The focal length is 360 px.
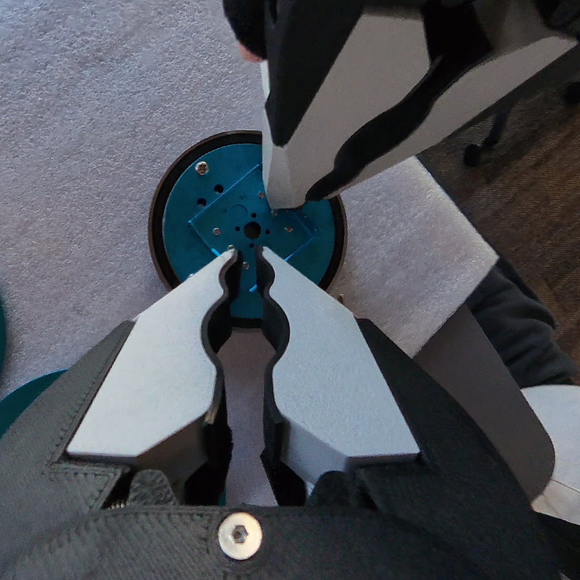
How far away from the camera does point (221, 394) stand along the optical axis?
0.08 metres

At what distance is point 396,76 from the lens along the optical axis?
3.36 inches

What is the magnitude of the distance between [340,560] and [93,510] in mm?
37

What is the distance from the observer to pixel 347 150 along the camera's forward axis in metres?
0.13

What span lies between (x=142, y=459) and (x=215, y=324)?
1.69 inches

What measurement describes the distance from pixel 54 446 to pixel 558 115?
1452mm

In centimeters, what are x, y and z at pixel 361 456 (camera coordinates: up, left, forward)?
(-3.0, -1.2, 6.6)

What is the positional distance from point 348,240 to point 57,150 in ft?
0.49

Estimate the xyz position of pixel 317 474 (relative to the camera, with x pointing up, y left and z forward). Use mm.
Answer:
(-35, -4, 70)

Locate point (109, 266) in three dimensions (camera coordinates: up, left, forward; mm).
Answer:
(11, 88, 165)

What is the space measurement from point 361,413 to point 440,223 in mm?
169

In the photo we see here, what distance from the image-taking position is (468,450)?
2.72 inches

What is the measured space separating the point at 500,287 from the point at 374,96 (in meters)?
0.35

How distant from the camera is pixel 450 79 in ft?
0.31

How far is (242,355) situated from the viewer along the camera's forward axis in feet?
0.60

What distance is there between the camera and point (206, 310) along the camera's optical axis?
0.10m

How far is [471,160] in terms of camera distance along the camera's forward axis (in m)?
1.05

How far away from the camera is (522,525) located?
60 millimetres
